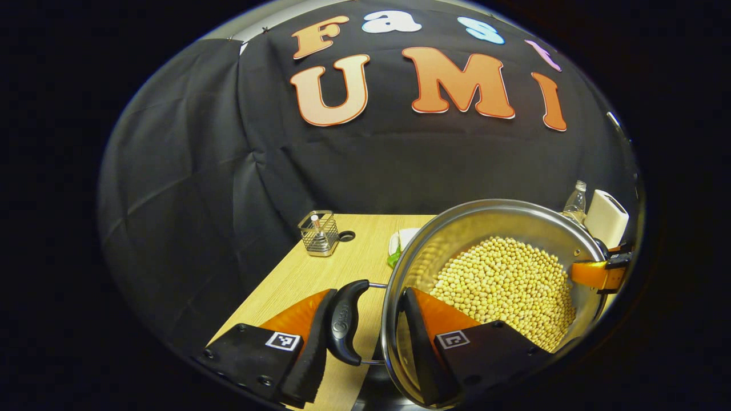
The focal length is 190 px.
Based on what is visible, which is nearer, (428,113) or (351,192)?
(428,113)

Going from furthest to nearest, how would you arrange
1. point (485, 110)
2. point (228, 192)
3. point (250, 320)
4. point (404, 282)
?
point (228, 192) → point (485, 110) → point (250, 320) → point (404, 282)

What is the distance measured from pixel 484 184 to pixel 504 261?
504mm

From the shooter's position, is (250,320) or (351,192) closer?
(250,320)

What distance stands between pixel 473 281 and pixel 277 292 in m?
0.41

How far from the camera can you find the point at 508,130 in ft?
1.35

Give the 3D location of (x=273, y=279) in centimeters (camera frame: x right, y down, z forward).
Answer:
(-23.5, 21.5, 39.8)

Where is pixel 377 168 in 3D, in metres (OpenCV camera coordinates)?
(0.049, -0.151, 0.629)

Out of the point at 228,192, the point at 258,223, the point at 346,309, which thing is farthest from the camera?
the point at 258,223

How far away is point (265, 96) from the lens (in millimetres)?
534

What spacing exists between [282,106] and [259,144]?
204mm

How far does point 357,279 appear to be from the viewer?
38.8 centimetres

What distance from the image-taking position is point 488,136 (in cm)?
45.8

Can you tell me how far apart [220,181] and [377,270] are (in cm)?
64.2

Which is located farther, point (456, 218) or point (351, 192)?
point (351, 192)

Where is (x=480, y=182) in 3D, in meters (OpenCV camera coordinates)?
(0.415, -0.095, 0.553)

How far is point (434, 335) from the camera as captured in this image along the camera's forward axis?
0.06 m

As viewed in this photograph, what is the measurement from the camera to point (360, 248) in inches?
19.62

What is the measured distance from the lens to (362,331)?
256 millimetres

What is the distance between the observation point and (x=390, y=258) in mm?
410

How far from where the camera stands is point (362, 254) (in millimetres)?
473

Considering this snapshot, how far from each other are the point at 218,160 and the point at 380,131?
0.61 m

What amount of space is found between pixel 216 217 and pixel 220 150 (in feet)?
0.94
